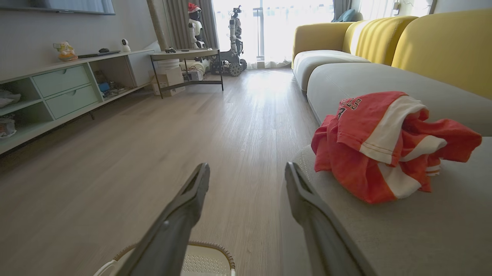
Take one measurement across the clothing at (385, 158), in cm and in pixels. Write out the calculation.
True size ~ 15.1 cm
Endpoints: (363, 200), (418, 100)
Apparent size = sqrt((418 - 363)**2 + (200 - 100)**2) = 114 px
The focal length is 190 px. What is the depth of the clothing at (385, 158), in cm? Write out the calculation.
Distance from the camera = focal length * true size / apparent size = 190 * 15.1 / 114 = 25.2 cm
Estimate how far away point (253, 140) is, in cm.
124.5
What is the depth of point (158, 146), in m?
1.280
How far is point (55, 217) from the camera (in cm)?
78.3
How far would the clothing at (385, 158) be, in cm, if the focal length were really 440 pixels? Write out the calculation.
Distance from the camera = focal length * true size / apparent size = 440 * 15.1 / 114 = 58.3 cm
